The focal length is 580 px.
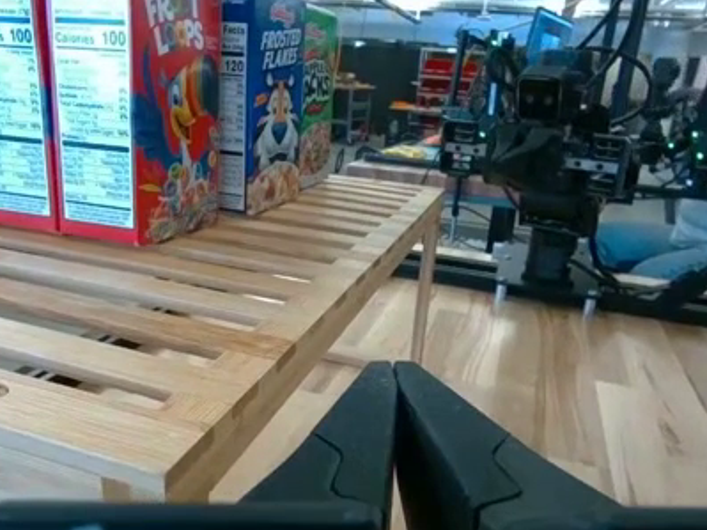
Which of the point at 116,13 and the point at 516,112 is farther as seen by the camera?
the point at 516,112

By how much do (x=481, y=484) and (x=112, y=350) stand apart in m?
0.131

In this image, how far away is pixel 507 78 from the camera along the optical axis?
0.602 metres

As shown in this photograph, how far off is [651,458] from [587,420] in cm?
5.6

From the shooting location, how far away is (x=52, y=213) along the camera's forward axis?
256mm

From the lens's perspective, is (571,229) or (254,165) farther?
(571,229)

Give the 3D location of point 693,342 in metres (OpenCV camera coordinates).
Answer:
(0.379, 0.087, 0.637)

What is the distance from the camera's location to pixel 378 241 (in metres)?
0.303

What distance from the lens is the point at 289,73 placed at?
0.342m

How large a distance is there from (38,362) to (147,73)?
135 mm

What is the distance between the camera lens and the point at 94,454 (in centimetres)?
11.8

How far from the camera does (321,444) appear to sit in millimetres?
70

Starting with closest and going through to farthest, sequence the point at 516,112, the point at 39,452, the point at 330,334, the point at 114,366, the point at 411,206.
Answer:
the point at 39,452
the point at 114,366
the point at 330,334
the point at 411,206
the point at 516,112

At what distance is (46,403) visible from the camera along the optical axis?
0.134 meters

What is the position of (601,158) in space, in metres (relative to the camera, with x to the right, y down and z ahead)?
(0.236, -0.101, 0.552)

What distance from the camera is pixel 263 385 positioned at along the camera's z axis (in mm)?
159

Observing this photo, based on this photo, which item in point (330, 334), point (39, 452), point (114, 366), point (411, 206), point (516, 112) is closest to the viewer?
point (39, 452)

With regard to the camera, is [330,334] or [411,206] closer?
[330,334]

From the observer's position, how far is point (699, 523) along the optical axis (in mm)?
35

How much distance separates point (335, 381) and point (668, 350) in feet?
1.217

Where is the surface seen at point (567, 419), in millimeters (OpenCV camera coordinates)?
(175, 126, 465)

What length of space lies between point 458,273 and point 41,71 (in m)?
0.600

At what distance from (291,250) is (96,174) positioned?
0.299 ft
